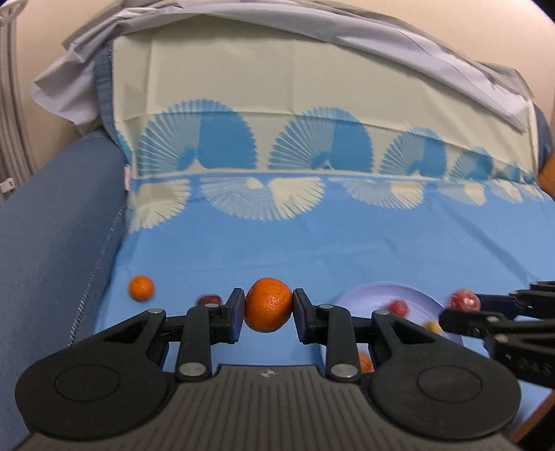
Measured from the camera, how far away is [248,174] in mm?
582

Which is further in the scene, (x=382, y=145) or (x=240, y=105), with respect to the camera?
(x=382, y=145)

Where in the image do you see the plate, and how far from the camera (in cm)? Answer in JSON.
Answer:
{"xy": [367, 295], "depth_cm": 34.0}

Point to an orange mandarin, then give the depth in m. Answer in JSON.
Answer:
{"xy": [268, 304], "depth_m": 0.146}

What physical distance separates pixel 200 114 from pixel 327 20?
362 millimetres

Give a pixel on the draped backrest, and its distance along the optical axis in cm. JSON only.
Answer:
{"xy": [312, 121], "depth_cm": 55.4}

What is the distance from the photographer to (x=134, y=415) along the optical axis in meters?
0.04

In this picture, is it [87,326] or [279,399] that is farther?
[87,326]

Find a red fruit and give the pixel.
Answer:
[398, 307]

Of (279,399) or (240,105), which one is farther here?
(240,105)

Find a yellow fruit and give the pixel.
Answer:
(432, 326)

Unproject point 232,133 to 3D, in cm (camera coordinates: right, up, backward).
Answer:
(-8.3, 21.5, -53.3)

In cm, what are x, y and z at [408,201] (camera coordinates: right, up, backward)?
(34.1, 7.7, -57.2)

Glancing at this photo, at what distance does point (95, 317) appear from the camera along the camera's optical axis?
291mm

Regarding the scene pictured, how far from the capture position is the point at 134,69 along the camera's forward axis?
0.42 meters

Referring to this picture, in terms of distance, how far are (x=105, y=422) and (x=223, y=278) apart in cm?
35.0

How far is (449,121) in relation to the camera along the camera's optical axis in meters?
0.61

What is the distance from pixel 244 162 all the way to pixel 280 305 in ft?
1.55

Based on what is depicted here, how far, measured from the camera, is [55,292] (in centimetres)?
21.4

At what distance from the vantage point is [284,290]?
0.15 meters

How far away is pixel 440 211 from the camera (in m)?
0.54

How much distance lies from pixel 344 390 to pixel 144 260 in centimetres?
41.3
